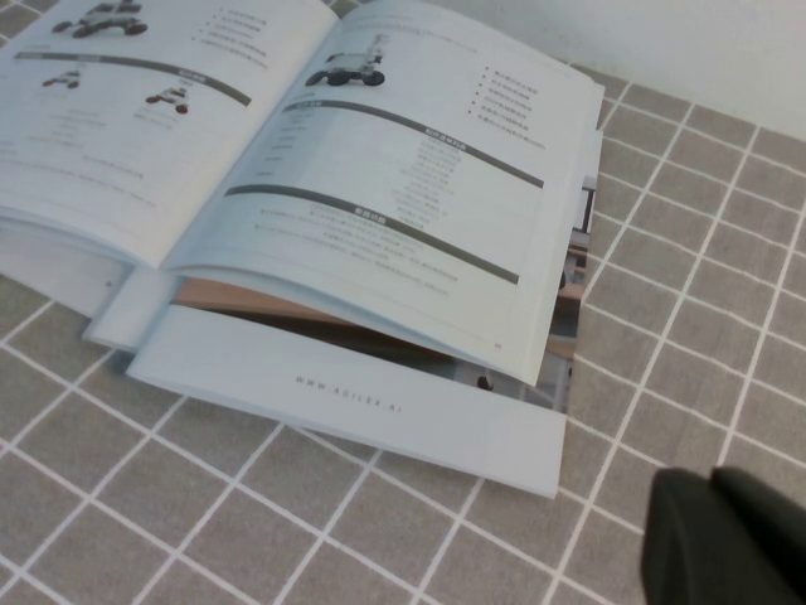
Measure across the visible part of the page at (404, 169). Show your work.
True span ≈ 19.7 cm
Edge pixels: (271, 128), (572, 222)
Apparent span = √((572 - 271)² + (222 - 128)²) = 315 px
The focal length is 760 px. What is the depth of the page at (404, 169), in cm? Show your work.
Distance = focal length · true span / apparent span = 760 · 19.7 / 315 = 47.5 cm
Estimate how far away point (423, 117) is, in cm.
48.8
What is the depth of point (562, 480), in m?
0.372
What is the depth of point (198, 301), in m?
0.397
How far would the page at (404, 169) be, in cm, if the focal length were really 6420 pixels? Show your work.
Distance = focal length · true span / apparent span = 6420 · 19.7 / 315 = 401.5 cm
